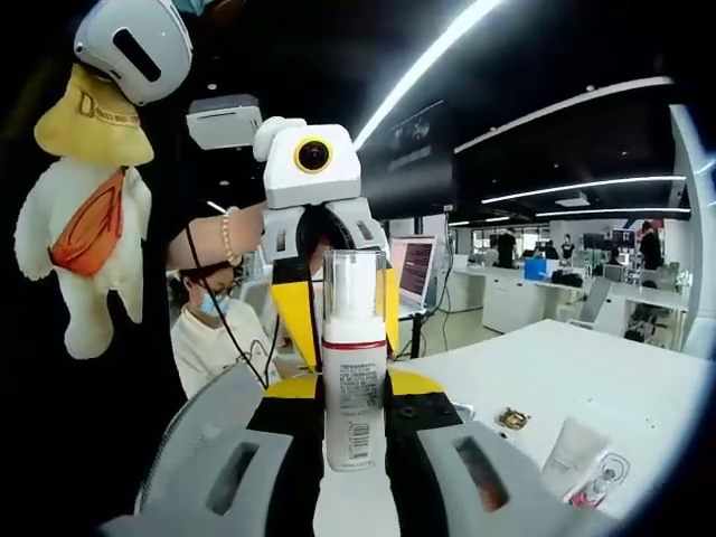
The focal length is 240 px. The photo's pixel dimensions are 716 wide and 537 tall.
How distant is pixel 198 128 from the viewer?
193.8cm

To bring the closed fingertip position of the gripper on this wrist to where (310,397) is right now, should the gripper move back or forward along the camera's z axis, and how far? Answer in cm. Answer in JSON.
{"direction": "back", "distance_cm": 4.2}

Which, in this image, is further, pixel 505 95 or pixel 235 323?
pixel 505 95

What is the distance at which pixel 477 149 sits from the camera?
304.6 centimetres

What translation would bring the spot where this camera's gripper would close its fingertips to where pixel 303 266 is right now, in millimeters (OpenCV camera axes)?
(-41, -57, 7)

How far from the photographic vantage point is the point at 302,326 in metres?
0.115

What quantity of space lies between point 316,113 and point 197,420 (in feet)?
9.987

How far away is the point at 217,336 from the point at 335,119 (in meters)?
2.840

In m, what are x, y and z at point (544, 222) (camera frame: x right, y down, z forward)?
(4.803, -1.198, 4.489)

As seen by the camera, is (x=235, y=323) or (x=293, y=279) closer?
(x=293, y=279)

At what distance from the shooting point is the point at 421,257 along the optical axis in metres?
0.773

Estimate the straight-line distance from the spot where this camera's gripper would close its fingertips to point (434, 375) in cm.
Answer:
53.0

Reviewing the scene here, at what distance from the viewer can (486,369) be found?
1.797 feet

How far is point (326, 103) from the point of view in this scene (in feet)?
7.262

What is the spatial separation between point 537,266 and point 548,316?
0.647 m

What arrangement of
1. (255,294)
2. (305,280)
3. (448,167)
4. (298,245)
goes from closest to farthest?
(305,280) → (298,245) → (448,167) → (255,294)

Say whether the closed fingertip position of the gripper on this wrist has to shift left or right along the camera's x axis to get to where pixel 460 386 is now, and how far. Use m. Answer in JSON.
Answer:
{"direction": "right", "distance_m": 0.248}

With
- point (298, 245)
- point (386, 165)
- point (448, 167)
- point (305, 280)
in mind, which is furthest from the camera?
point (386, 165)

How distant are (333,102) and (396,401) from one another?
2883 mm

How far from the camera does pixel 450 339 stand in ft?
8.545

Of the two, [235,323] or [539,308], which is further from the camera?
[539,308]

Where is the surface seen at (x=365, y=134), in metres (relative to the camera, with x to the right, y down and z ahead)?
(0.128, -1.665, 2.590)

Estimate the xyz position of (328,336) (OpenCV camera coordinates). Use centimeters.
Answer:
(-1.1, 2.9, 9.8)

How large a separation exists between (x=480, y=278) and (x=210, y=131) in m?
4.523

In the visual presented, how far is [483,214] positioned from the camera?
4971mm

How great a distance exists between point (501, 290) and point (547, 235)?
368.4cm

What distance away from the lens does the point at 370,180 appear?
2.951 ft
